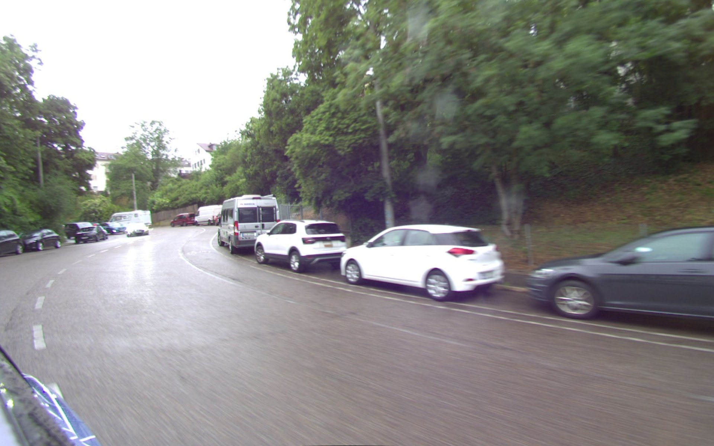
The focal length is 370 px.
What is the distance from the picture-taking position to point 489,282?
710 centimetres

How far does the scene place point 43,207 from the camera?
31579 mm

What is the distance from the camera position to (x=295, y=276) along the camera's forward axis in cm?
1067

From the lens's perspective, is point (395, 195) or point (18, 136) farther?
point (18, 136)

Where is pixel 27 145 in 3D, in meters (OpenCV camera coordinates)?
(-26.79, -6.11, 30.70)

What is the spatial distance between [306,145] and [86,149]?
1494 inches

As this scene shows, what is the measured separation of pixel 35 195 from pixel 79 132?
882 cm

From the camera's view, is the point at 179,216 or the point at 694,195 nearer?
the point at 694,195

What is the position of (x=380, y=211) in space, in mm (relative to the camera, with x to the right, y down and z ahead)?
(1198, -432, 15511)

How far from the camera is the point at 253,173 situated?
32963 mm

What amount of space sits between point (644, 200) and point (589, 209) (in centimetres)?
209

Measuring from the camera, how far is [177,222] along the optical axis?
56239mm

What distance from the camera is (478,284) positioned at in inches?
277

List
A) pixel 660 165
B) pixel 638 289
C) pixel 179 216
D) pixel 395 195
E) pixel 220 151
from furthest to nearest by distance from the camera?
pixel 220 151
pixel 179 216
pixel 660 165
pixel 395 195
pixel 638 289

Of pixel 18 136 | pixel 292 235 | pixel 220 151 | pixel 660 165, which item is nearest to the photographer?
pixel 292 235

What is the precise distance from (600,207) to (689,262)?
10888 millimetres

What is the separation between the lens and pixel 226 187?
58.6 metres

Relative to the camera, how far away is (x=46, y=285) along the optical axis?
9.50 meters

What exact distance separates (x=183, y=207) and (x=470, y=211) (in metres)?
57.7

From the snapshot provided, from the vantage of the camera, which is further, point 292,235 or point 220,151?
point 220,151

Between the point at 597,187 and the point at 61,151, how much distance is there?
169ft

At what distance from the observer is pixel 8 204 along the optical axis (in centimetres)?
2729

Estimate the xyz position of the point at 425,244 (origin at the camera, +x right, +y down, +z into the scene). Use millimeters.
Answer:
(1500, 454, 7547)
